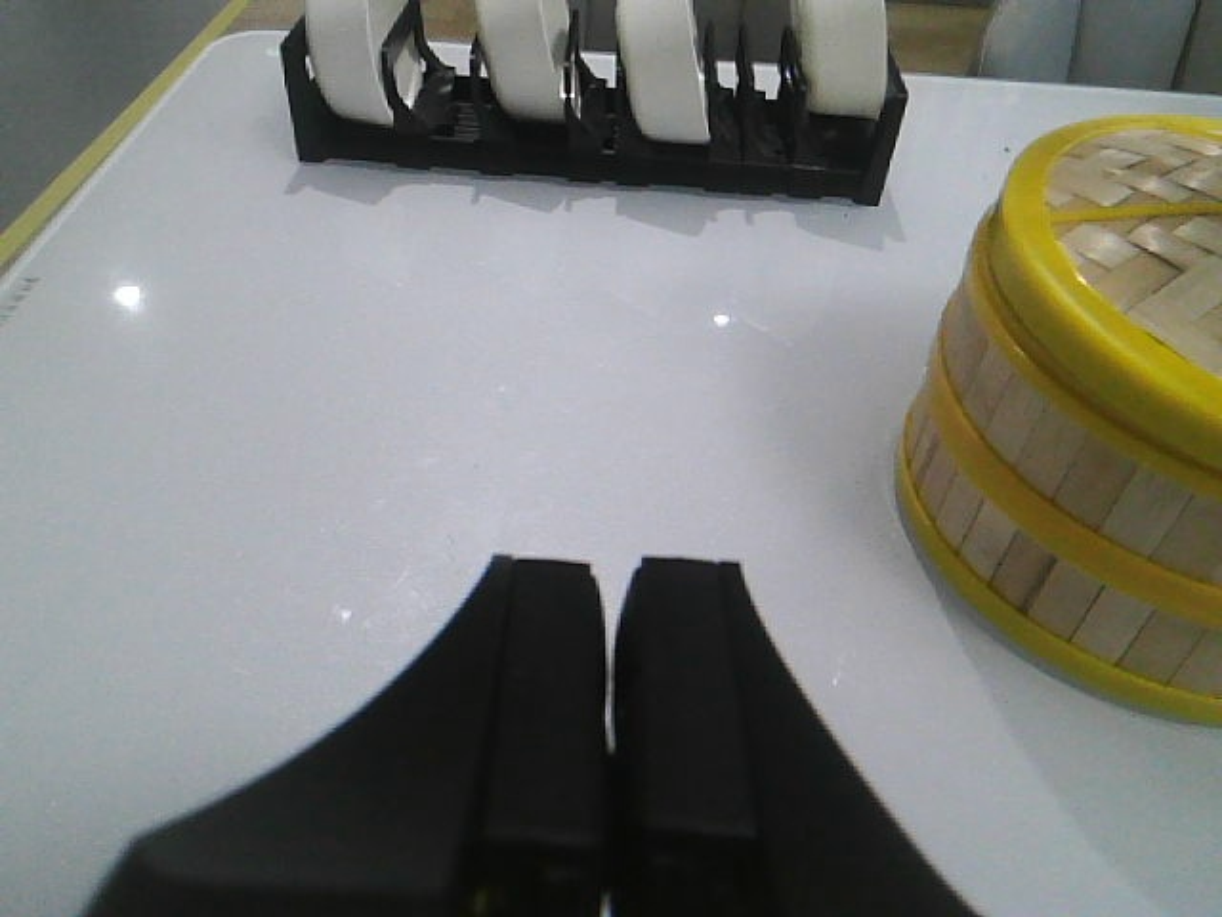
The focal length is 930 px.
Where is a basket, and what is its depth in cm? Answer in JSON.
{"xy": [1062, 447], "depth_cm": 33.1}
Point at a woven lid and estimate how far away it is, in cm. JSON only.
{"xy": [1104, 234], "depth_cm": 33.9}
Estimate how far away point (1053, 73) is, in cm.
91.8
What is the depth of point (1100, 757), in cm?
35.8
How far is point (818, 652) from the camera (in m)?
0.385
